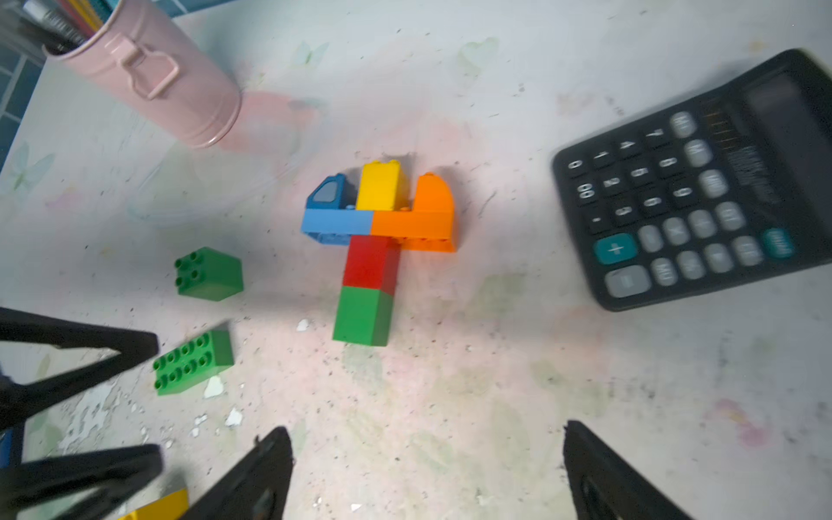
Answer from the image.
Does a band rising from the image's bottom edge touch the green square lego brick near <365, 306> before it touches the yellow brick near <385, 186>? Answer: Yes
If a banner gradually covered the image from the bottom up, which of the green square lego brick near <365, 306> or the yellow brick near <385, 186> would be hidden first? Answer: The green square lego brick
Which of the black calculator near <697, 192> or the yellow brick near <385, 186> could be slid left, as the camera sees it, without getting any closer to the other? Answer: The yellow brick
In which direction, rightward or leftward from the camera, would a sideways sweep of the green square lego brick near <365, 306> bring it into contact with the black calculator near <697, 192>? Answer: Rightward
